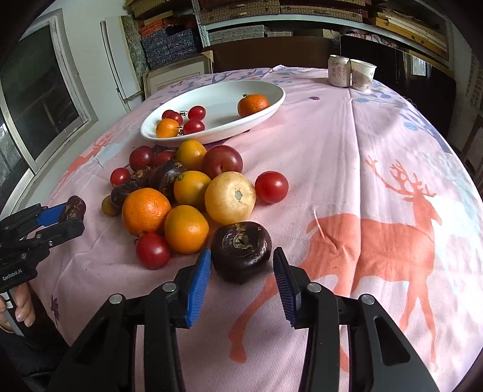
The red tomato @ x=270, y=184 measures 0.028 m across.
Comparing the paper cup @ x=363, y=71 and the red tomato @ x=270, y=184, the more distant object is the paper cup.
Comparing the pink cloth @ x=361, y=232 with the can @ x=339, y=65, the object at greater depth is the can.
